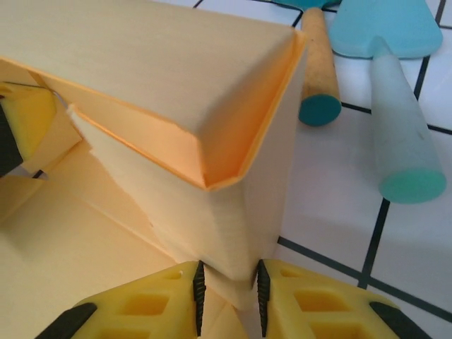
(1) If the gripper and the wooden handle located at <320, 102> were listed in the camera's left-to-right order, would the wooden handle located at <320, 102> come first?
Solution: no
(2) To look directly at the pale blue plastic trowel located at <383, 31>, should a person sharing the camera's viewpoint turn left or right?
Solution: right
